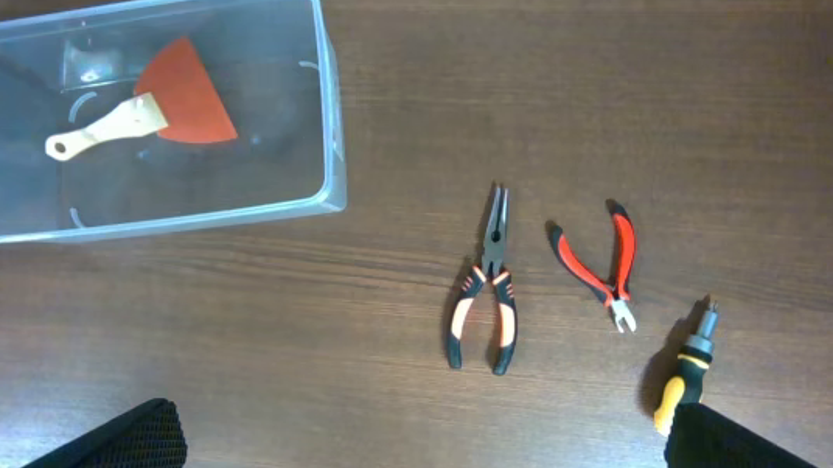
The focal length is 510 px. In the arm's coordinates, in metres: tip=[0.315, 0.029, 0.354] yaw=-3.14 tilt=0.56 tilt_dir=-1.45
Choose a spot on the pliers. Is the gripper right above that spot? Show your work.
Pliers: at (485, 272)
Where the gripper would land: (456, 333)
Gap right in the picture ≈ 0.026 m
Gap up in the picture ≈ 0.053 m
Picture right, in the arm's axes = (cos(yaw), sin(yaw)) = (cos(-3.14), sin(-3.14)) = (-1.000, -0.002)
Picture up, in the arm's axes = (-sin(yaw), cos(yaw)) = (0.002, -1.000)
Move = gap right · picture right + gap up · picture up = 0.026 · (-1.000, -0.002) + 0.053 · (0.002, -1.000) = (-0.026, -0.053) m
Goal = tip + move = (0.315, 0.029) + (-0.026, -0.053) = (0.289, -0.024) m
Distance to move = √((-0.026)² + (-0.053)²) = 0.059 m
Lined up (within 0.02 m)? 0.059 ≥ 0.02, so no
